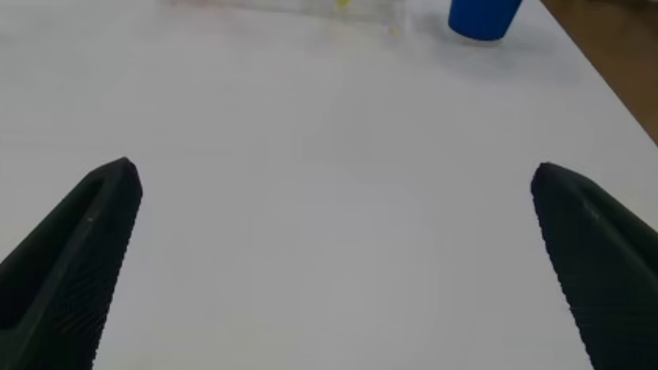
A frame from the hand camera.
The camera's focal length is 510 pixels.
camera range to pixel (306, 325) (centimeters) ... 25.0
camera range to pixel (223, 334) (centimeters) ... 23.9
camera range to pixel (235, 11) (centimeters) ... 50.8
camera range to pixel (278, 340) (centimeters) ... 24.1
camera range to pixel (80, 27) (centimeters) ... 45.0
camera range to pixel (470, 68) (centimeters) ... 47.6
